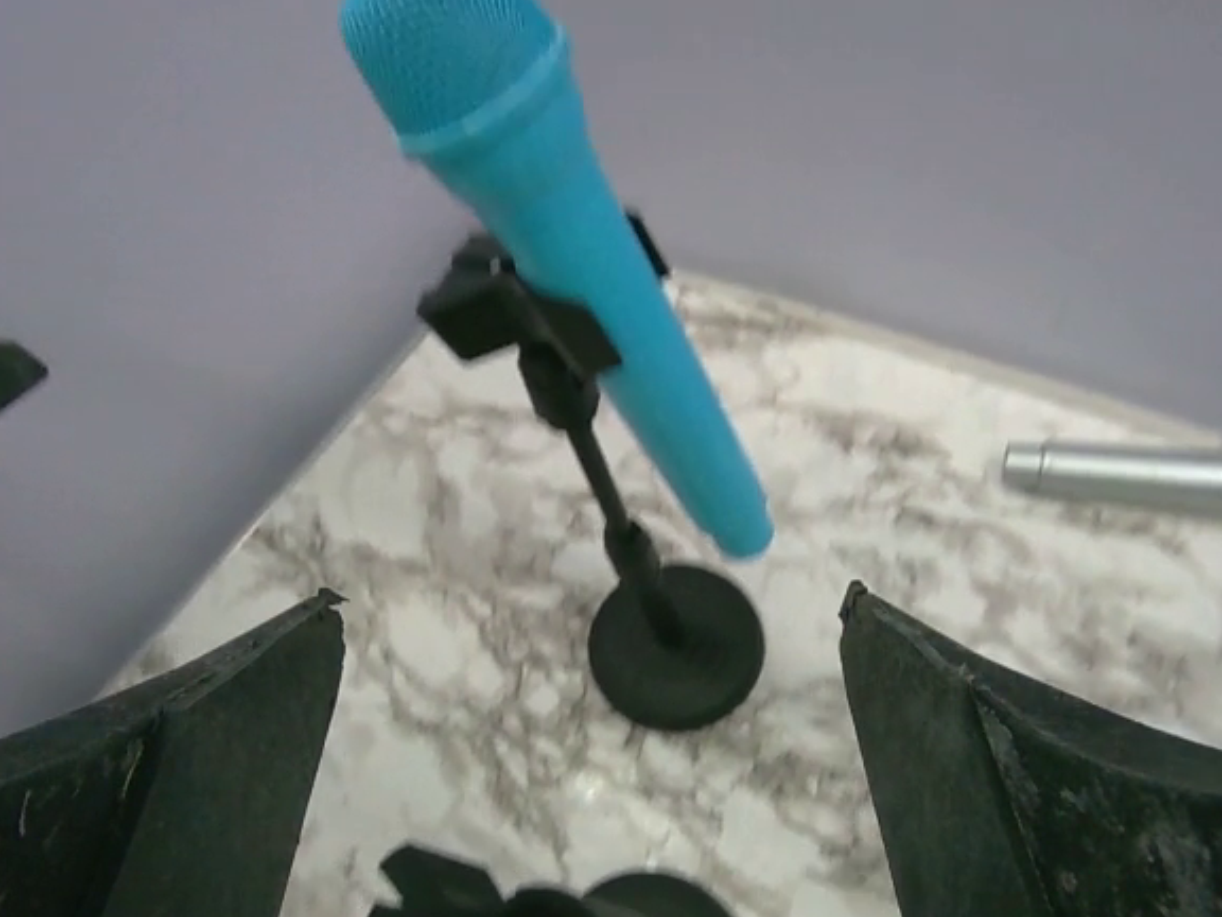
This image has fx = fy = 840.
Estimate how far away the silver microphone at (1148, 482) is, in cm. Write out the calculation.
Actual size ≈ 3.6 cm
Edge pixels: (1147, 508), (1150, 449)
Size in the image = √((1150 - 1147)² + (508 - 449)²) = 59 px
Distance = focal length × actual size / size in the image = 840 × 3.6 / 59 = 51.3 cm
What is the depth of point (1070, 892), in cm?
7.5
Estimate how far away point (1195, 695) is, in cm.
44.1
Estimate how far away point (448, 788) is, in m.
0.51
